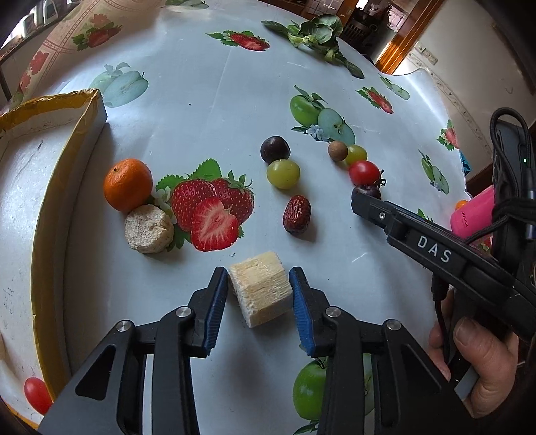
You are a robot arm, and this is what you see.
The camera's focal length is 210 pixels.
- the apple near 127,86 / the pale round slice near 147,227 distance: 7.1 in
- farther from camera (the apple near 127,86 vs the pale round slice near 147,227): the apple
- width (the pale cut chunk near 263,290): 1.1 in
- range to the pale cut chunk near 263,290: 4.0 in
